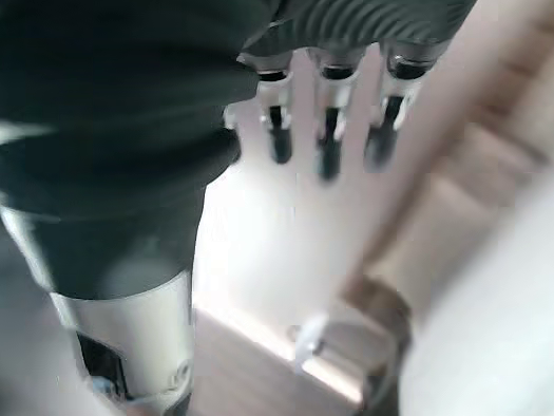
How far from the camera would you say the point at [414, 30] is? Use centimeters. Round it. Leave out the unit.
9

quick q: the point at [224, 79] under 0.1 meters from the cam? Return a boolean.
True

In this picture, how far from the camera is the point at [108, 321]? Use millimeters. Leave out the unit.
59

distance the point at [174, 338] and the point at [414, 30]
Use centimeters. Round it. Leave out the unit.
10

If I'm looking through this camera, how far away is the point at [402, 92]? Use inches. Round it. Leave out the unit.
6

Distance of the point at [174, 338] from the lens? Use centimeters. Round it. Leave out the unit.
7

